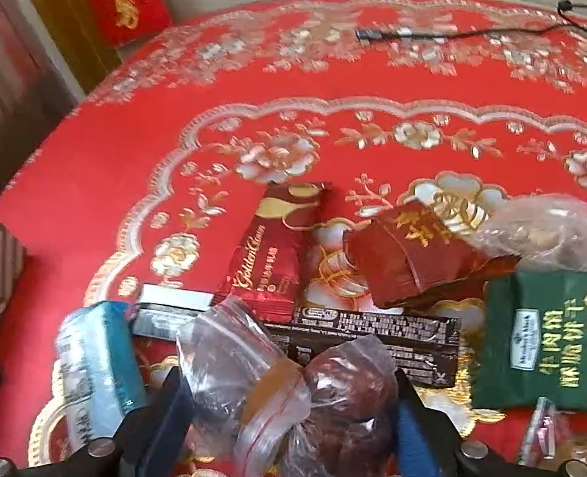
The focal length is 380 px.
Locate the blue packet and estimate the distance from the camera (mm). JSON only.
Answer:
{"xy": [102, 370], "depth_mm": 124}

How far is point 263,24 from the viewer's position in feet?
1.311

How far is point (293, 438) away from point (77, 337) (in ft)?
0.343

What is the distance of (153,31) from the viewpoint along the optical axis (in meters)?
0.529

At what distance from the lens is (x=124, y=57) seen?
2.034 ft

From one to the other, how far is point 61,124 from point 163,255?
309 millimetres

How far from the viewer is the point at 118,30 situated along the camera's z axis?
0.548 metres

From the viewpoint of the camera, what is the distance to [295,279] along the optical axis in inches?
5.87

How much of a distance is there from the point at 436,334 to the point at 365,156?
113 millimetres

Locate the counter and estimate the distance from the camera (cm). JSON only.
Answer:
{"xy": [230, 71], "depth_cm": 32.2}

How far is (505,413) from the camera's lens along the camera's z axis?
11.0cm

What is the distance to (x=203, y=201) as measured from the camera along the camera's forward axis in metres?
0.211

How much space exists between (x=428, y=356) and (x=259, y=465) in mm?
72

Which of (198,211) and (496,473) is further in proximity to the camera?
(198,211)

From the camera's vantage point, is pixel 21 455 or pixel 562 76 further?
pixel 562 76

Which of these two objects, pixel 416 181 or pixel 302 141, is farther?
pixel 302 141

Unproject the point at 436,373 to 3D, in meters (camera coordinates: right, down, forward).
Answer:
(0.052, 0.048, 0.122)

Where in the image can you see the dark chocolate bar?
[370,333]

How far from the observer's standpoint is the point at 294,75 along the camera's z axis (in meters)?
0.288

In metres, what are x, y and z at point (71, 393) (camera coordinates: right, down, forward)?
(-0.089, 0.059, 0.121)
